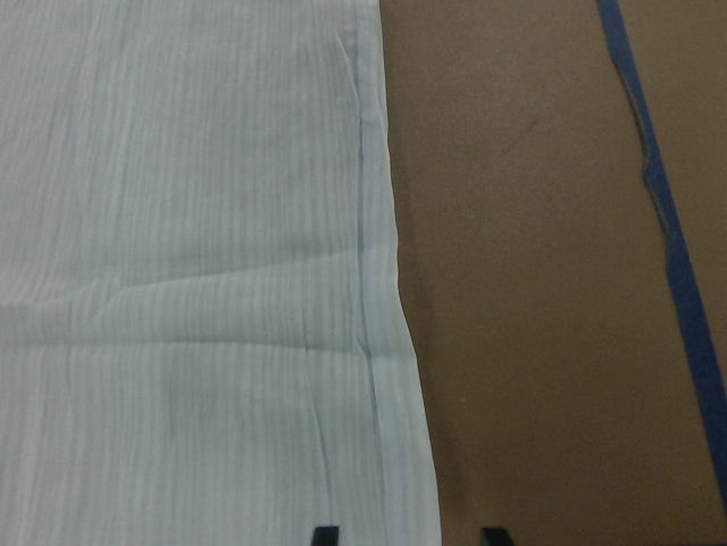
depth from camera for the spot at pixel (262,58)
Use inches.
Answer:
It's roughly 10.5 in from the lens.
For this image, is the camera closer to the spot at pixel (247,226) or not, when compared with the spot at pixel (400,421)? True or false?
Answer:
False
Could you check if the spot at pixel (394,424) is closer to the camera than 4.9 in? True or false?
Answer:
False
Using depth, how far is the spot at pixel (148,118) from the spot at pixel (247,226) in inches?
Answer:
Somewhere around 3.4 in.
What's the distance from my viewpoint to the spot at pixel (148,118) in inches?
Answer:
About 10.4 in from the camera.
